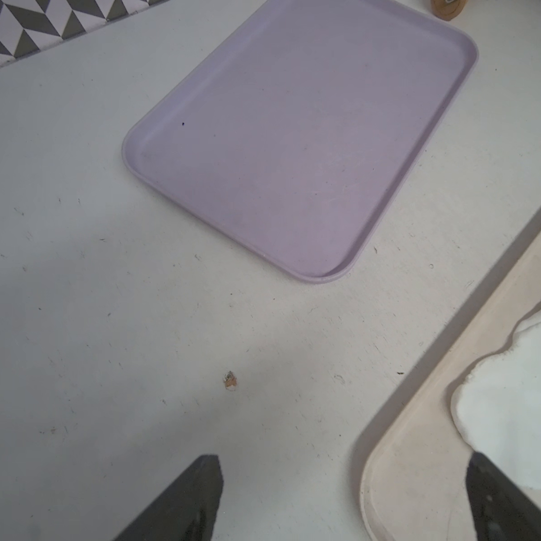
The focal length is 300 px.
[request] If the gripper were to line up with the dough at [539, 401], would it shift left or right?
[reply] I'm going with right.
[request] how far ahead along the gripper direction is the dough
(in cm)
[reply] Around 8.9 cm to go.
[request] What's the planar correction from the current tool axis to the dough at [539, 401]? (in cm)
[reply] You'd move 15.9 cm to the right and 7.8 cm down.
